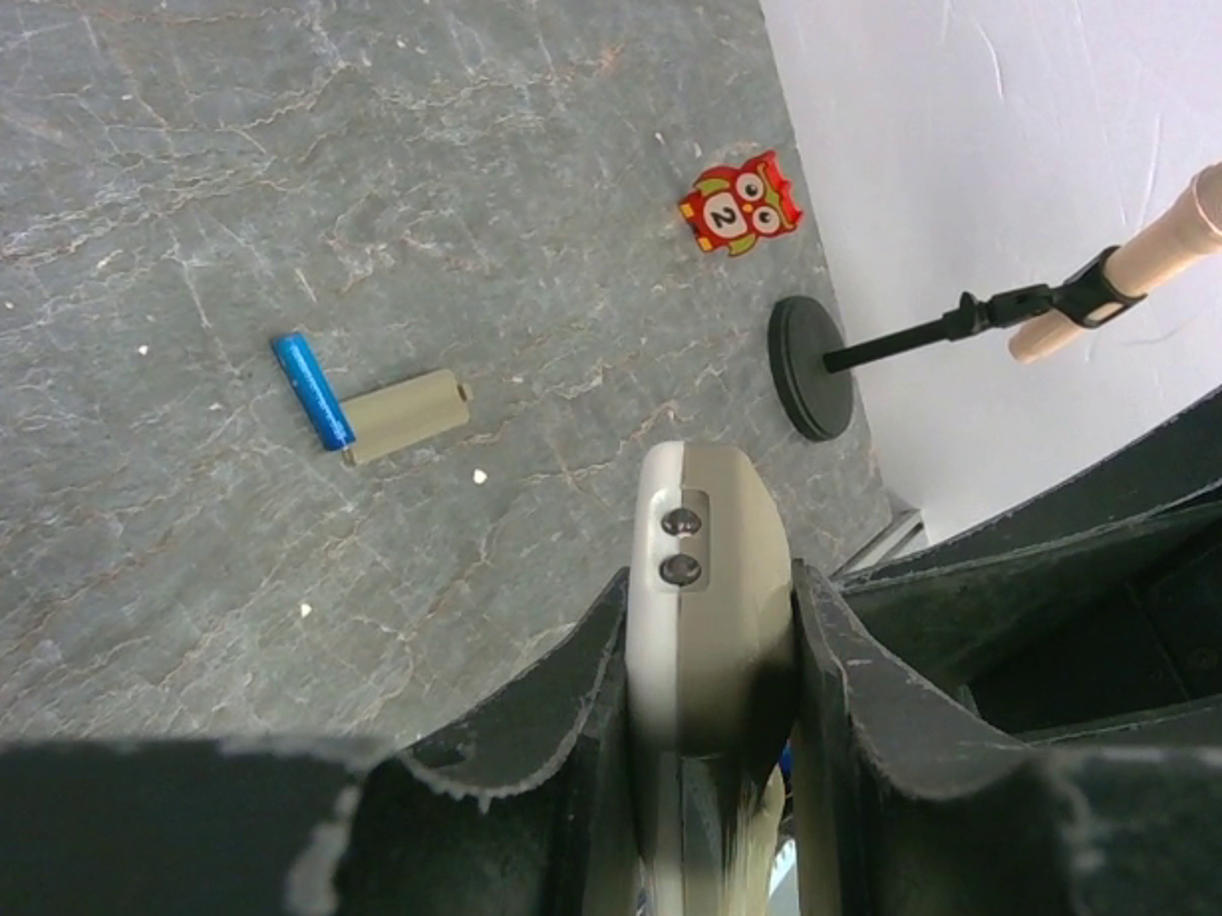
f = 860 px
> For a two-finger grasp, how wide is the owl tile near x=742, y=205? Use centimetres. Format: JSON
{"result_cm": 7}
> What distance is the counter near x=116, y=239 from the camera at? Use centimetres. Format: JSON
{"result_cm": 26}
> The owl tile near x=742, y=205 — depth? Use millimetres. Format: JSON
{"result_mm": 539}
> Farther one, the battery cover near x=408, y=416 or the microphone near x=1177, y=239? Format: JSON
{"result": "microphone"}
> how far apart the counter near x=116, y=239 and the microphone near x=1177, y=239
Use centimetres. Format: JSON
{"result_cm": 52}
